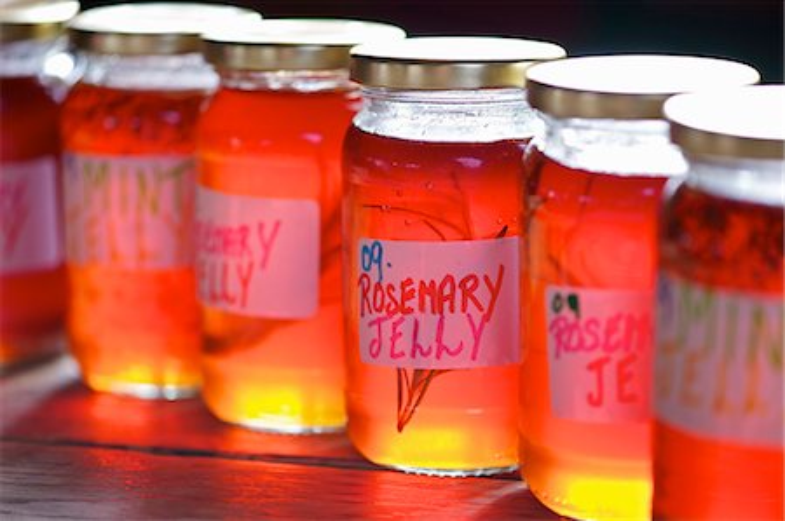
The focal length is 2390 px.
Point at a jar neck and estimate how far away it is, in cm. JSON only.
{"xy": [447, 115], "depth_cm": 73.6}
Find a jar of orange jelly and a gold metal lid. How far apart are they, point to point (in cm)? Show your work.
Jar of orange jelly: at (435, 253), depth ≈ 73.2 cm
Gold metal lid: at (627, 84), depth ≈ 68.9 cm
Gap across the image ≈ 7.3 cm
Depth gap = 73.2 - 68.9 = 4.3 cm
Total distance = sqrt(gap across the image^2 + depth gap^2) = sqrt(7.3^2 + 4.3^2) = 8.5 cm
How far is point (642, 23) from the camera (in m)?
0.91
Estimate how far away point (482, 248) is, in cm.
73.2
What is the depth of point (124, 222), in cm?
82.6
